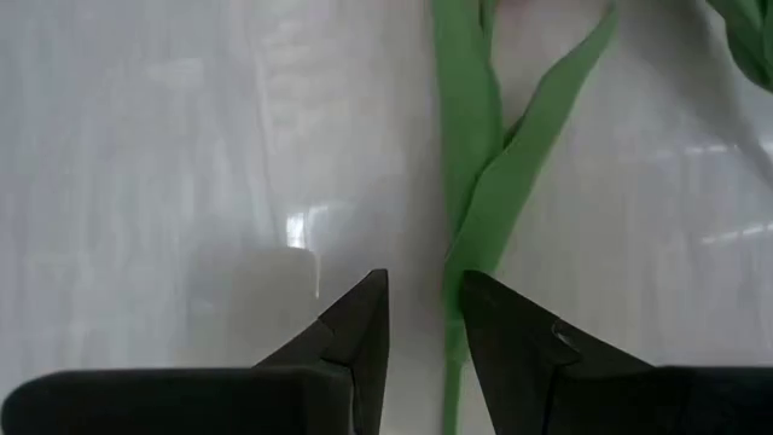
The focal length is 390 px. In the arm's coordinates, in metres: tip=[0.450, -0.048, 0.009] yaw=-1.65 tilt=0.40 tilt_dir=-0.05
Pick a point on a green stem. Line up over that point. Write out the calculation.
Green stem: at (453, 365)
Spot straight below the gripper: (423, 284)
Gap right in the picture ≈ 0.009 m
Gap up in the picture ≈ -0.025 m
Picture right, in the arm's axes = (cos(yaw), sin(yaw)) = (cos(-1.65), sin(-1.65)) = (-0.079, -0.997)
Picture up, in the arm's axes = (-sin(yaw), cos(yaw)) = (0.997, -0.079)
Move = gap right × picture right + gap up × picture up = 0.009 × (-0.079, -0.997) + (-0.025) × (0.997, -0.079) = (-0.026, -0.007) m
Goal = tip + move = (0.450, -0.048) + (-0.026, -0.007) = (0.424, -0.055) m
Length of the move = √((-0.026)² + (-0.007)²) = 0.027 m
Lined up before the move (within 0.02 m)? 0.027 ≥ 0.02, so no
